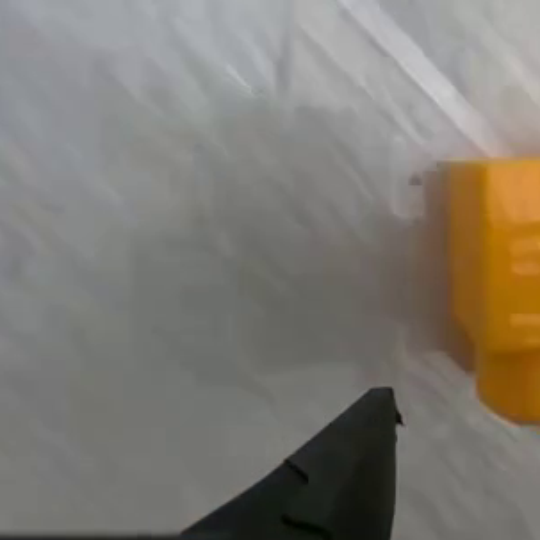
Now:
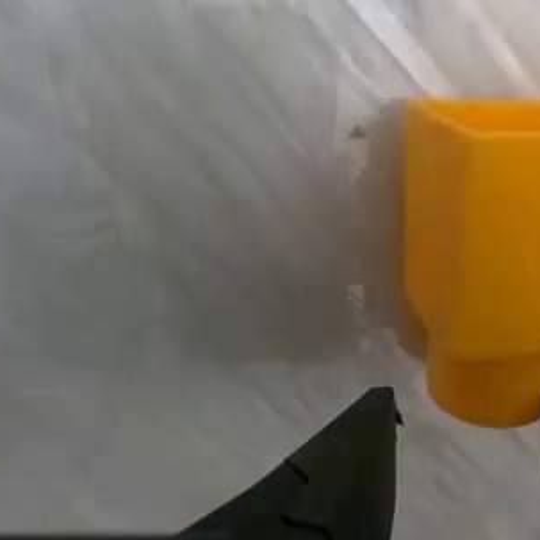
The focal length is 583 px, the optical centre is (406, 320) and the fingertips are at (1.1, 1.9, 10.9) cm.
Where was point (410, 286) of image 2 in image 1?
[457, 305]
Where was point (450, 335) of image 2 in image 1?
[484, 337]
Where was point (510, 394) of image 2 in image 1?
out of view
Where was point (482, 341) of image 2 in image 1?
[505, 332]
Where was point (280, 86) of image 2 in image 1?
[355, 147]
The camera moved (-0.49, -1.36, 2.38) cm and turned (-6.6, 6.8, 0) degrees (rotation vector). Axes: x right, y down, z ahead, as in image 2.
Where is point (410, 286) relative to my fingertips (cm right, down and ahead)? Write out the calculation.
Match in image 1: (457, 305)
Lens distortion: small
With the camera's turn undone = (457, 305) rotated by (6.6, -6.8, 0) degrees = (388, 237)
Disparity in y = 237 - 286 = -49 px
Pixels from centre = 237 - 320 = -83 px
Depth = (focal length × move down - pixels from centre × move ahead) / disparity = (583 × (-1.36) - (-83) × 2.38) / (-49) = (-792.88 - (-197.54)) / (-49) = -595.34 / (-49) = 12.1 cm
Right of the camera = (x - centre x) × depth / focal length = (410 - 406) × 12.1 / 583 = 0.1 cm
Down from the camera = (y - centre y) × depth / focal length = (286 - 320) × 12.1 / 583 = -0.7 cm
Offset = (right, down, depth) - fingertips = (0.1, -0.7, 12.1) - (1.1, 1.9, 10.9) = (-1.0, -2.6, 1.2) cm
Between the fingers? no
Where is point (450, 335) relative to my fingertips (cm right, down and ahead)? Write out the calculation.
Match in image 1: (484, 337)
Lens distortion: small
With the camera's turn undone = (484, 337) rotated by (6.6, -6.8, 0) degrees = (414, 270)
Disparity in y = 270 - 335 = -65 px
Pixels from centre = 270 - 320 = -50 px
Depth = (focal length × move down - pixels from centre × move ahead) / disparity = (583 × (-1.36) - (-50) × 2.38) / (-65) = (-792.88 - (-119)) / (-65) = -673.88 / (-65) = 10.4 cm
Right of the camera = (x - centre x) × depth / focal length = (450 - 406) × 10.4 / 583 = 0.8 cm
Down from the camera = (y - centre y) × depth / focal length = (335 - 320) × 10.4 / 583 = 0.3 cm
Offset = (right, down, depth) - fingertips = (0.8, 0.3, 10.4) - (1.1, 1.9, 10.9) = (-0.3, -1.6, -0.5) cm
Between the fingers? maybe
